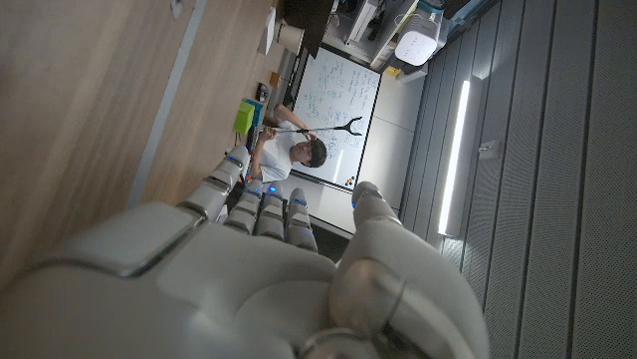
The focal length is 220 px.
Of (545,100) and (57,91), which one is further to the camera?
(545,100)

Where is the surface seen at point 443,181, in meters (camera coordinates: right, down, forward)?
(1.147, -0.024, 1.957)

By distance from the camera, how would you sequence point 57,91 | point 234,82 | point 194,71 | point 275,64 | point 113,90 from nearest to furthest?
point 57,91 → point 113,90 → point 194,71 → point 234,82 → point 275,64

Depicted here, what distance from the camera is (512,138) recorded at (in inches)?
58.48

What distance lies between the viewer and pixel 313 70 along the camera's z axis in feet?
6.651

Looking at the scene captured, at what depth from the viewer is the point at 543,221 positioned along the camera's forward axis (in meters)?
1.203

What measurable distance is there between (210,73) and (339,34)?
7.382ft

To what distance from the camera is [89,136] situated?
14.0 centimetres

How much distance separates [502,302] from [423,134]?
157.6 centimetres

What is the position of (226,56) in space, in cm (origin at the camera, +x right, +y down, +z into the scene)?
(-13.0, -17.6, 32.8)

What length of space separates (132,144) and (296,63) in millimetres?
2060

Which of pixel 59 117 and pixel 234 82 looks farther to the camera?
pixel 234 82

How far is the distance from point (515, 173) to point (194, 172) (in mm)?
1818

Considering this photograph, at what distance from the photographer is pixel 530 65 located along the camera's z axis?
1.477 metres

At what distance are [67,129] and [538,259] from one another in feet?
5.752

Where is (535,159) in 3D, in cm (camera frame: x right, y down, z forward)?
(132.2, -14.2, 131.5)

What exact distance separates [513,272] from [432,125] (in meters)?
1.431

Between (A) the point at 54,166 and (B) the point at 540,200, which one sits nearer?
(A) the point at 54,166

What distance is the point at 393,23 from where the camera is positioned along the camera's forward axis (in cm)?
185.5

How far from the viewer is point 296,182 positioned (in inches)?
90.62

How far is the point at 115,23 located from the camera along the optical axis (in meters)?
0.136

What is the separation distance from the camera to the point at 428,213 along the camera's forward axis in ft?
6.682

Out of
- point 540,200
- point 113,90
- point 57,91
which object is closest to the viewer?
point 57,91
